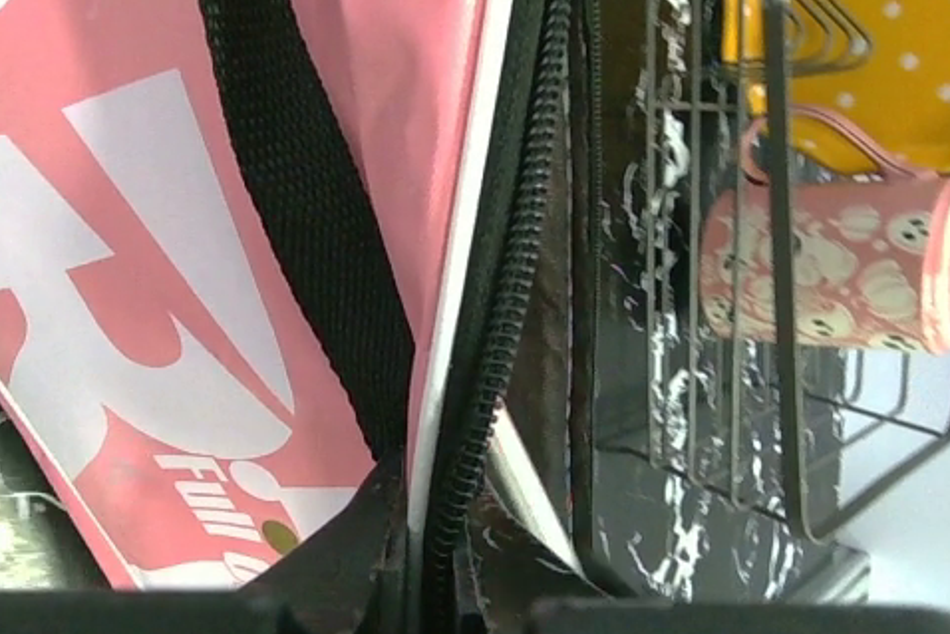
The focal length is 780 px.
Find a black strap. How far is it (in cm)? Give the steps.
Position in the image: (291, 150)
Opposite edges: (243, 180), (347, 146)
Apparent size = √((347 − 243)² + (180 − 146)²) = 109 px
Actual size ≈ 2.1 cm
Distance from the camera = focal length × actual size ÷ apparent size = 780 × 2.1 ÷ 109 = 15.0 cm
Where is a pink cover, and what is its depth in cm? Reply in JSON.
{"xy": [8, 84], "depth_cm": 19.3}
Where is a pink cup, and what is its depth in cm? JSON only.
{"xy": [893, 247], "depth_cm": 35.7}
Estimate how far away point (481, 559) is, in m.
0.10
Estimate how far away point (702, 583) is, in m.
0.53
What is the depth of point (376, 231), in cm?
14.4
